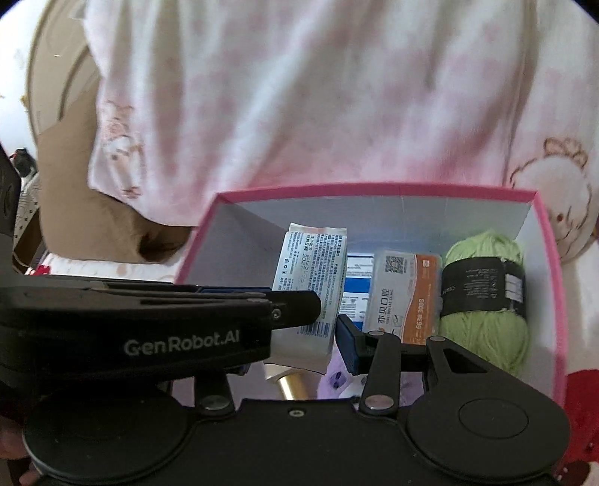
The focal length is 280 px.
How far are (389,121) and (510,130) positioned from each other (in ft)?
0.33

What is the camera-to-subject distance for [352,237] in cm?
26.3

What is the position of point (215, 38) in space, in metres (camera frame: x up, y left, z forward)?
(0.194, 0.071, 0.178)

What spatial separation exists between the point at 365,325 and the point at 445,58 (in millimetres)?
213

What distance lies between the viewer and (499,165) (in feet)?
0.56

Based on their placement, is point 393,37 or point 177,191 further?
point 177,191

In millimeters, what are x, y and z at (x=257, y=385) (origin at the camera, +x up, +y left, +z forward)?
(-125, 40, 256)

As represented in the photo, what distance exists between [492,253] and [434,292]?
55mm

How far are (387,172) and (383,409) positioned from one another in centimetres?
20.9

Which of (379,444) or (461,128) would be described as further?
(461,128)

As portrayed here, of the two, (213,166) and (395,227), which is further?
(213,166)

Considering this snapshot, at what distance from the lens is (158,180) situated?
29.5 cm

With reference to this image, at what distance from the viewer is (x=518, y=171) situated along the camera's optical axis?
16.4cm

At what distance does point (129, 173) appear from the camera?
0.30 m

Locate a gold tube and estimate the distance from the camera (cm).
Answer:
(292, 387), 22.5 cm

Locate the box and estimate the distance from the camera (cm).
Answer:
[374,188], 20.0 cm

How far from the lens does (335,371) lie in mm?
214

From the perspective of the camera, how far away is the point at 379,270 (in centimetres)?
21.9

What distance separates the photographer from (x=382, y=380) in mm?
65
